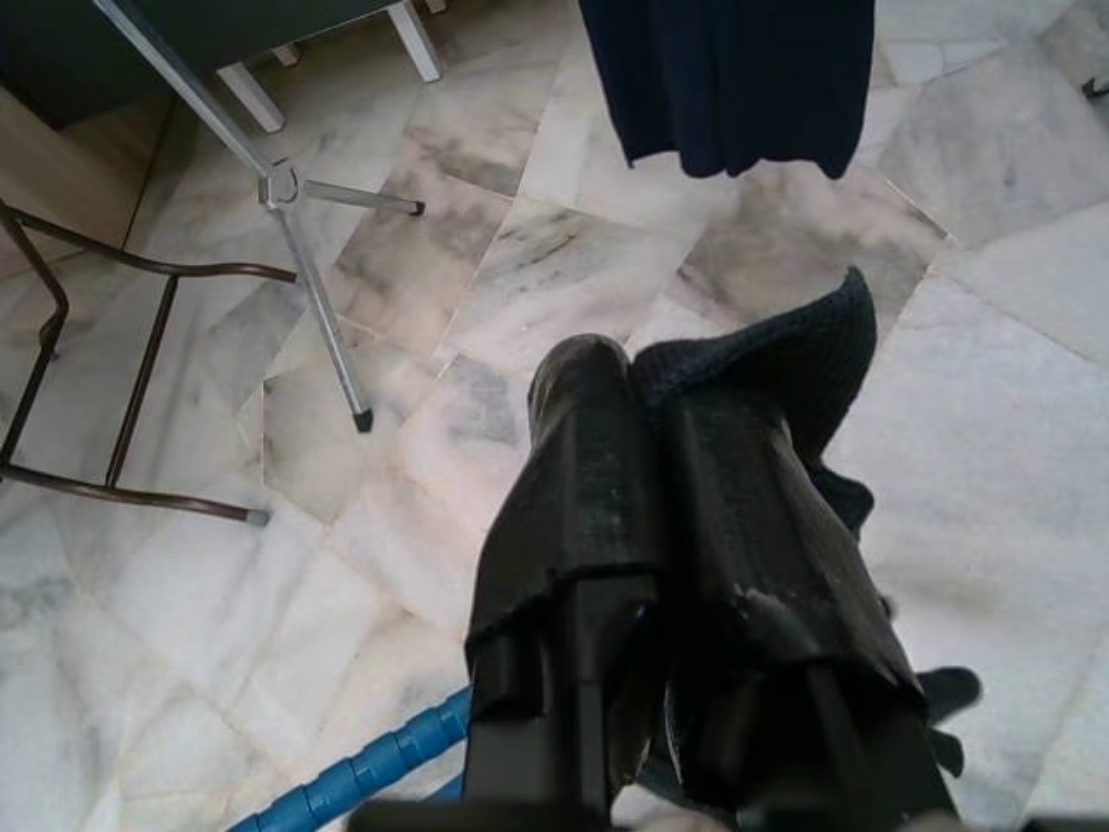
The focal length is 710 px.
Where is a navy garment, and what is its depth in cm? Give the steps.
Location: (730, 85)
Endpoints: (605, 89), (867, 89)
Apparent size = 867 − 605 = 262 px
Physical size ≈ 27.8 cm
Distance from the camera = focal length × physical size / apparent size = 710 × 27.8 / 262 = 75.3 cm
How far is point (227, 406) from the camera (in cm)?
118.9
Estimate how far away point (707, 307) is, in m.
0.985
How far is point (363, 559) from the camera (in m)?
0.978
